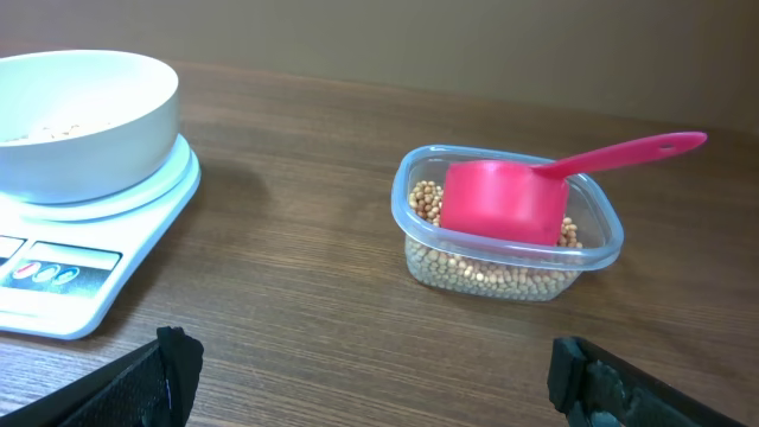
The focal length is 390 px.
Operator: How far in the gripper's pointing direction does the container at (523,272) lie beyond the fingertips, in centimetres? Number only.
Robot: 15.2
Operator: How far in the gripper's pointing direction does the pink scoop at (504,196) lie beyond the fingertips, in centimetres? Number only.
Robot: 15.5
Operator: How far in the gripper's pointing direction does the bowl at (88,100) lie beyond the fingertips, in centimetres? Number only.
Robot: 29.0
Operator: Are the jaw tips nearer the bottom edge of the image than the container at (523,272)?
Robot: Yep
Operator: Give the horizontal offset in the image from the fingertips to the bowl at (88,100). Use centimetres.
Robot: left: 26.8
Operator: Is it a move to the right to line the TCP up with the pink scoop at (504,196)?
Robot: Yep
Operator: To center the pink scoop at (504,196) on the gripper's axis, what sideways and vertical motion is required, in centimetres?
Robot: right: 8.1, then down: 2.1
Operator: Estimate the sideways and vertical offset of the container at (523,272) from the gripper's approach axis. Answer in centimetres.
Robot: right: 10.1, then down: 7.6
